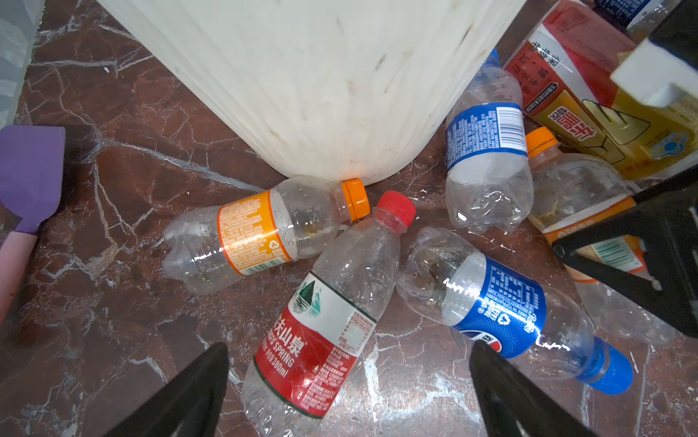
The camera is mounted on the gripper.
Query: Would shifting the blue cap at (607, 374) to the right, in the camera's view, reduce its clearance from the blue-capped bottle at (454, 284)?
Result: no
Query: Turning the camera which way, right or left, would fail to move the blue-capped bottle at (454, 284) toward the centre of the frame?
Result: left
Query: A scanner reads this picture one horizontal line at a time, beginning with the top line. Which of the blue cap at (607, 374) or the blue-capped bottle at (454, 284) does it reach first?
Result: the blue-capped bottle
